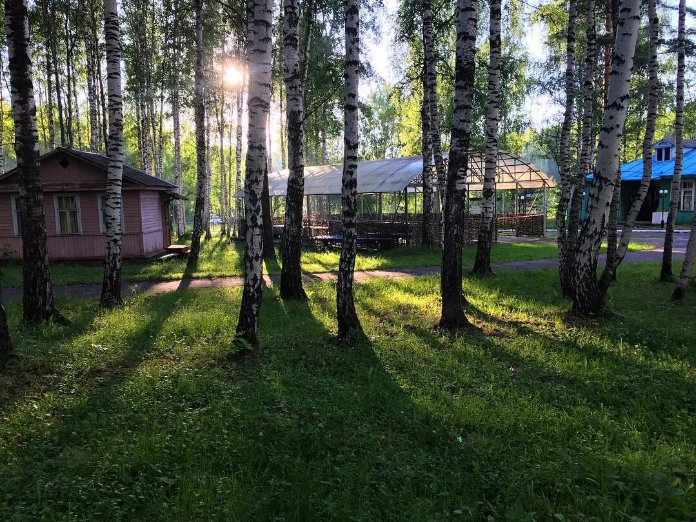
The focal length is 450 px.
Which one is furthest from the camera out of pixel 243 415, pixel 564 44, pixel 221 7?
pixel 221 7

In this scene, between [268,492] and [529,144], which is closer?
[268,492]

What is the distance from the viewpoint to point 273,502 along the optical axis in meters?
3.03

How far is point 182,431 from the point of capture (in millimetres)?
3866

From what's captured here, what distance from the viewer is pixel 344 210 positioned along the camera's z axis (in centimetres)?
659

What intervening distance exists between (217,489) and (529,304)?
7.24 metres

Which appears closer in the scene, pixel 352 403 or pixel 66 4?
pixel 352 403

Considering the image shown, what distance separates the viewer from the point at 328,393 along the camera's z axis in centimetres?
480

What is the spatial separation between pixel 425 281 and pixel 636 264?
785 centimetres

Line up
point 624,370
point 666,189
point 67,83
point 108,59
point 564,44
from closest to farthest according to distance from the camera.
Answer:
point 624,370 → point 108,59 → point 564,44 → point 67,83 → point 666,189

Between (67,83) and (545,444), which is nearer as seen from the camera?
(545,444)

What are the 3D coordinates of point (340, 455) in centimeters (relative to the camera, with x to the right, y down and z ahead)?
(-6, 156, 358)

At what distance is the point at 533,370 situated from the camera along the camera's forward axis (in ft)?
17.8

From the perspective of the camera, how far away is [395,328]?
24.2 ft

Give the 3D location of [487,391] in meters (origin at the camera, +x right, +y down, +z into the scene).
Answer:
(1.49, 1.40, 4.76)

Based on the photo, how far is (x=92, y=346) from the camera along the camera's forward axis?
6.17 meters

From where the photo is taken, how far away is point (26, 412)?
4.22 metres

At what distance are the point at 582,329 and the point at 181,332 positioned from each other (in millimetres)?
6287

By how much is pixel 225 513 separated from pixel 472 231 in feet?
67.2

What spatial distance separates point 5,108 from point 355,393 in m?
38.6

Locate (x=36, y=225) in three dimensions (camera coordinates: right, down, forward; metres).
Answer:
(-4.85, -0.55, 6.96)

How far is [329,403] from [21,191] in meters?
5.96

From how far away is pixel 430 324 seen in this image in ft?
24.9
